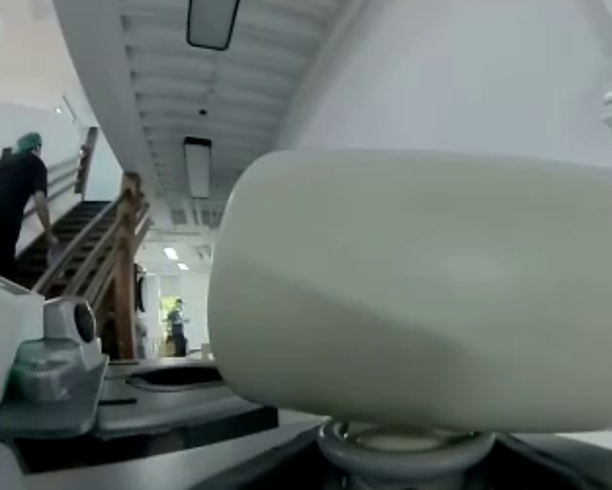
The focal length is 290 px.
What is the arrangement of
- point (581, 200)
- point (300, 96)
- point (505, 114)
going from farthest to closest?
point (300, 96)
point (505, 114)
point (581, 200)

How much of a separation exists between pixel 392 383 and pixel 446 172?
0.175 ft

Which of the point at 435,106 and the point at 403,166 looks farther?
the point at 435,106

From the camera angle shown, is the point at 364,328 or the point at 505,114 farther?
the point at 505,114

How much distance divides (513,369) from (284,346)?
55mm

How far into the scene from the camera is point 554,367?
4.6 cm

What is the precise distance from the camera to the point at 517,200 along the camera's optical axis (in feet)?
0.182

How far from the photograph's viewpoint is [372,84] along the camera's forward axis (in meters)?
0.931

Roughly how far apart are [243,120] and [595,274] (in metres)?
2.724

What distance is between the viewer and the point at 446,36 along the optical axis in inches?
22.83

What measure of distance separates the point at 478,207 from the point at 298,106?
2.103 m

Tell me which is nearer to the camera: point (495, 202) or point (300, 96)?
point (495, 202)

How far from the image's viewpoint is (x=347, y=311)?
0.214 ft

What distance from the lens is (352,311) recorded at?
6.5cm

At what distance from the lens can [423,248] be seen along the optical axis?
6.0cm

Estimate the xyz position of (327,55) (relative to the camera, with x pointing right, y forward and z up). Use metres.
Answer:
(0.053, 1.463, 0.985)

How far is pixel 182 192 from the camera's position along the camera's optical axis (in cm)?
397.3

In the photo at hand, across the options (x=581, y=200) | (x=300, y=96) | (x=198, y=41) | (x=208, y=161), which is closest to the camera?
(x=581, y=200)

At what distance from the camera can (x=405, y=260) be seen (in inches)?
2.42

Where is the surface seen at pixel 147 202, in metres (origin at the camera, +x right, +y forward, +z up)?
(-1.967, 3.786, 0.534)

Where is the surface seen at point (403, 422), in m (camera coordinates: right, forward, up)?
(0.023, 0.068, -0.048)

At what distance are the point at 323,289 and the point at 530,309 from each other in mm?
47
